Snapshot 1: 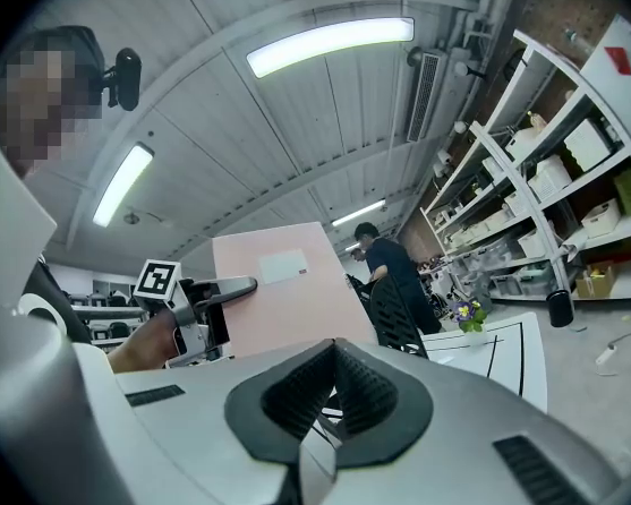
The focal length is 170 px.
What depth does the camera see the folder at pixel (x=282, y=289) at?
Roughly 0.30 meters.
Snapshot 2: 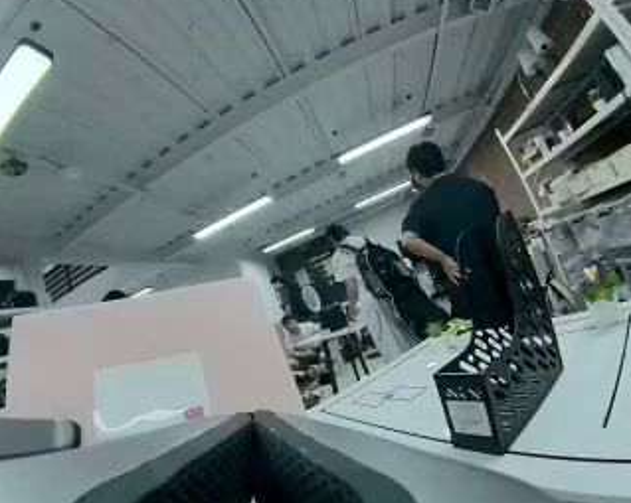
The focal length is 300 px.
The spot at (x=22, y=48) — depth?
Roughly 0.83 meters.
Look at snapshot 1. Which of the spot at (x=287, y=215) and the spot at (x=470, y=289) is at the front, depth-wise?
The spot at (x=470, y=289).
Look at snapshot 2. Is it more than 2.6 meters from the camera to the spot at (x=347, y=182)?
Yep.
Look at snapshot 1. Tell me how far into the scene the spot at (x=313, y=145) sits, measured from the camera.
Roughly 2.10 meters.
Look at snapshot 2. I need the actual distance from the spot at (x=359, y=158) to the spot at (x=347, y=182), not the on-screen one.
Roughly 0.58 meters.
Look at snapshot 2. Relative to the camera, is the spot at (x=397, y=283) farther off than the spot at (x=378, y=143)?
Nope.
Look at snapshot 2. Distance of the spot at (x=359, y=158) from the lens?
Roughly 4.73 meters.
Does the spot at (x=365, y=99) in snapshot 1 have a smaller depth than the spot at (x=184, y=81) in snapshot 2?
Yep.
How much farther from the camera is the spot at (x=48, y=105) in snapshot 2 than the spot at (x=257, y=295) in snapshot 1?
1.20 meters.
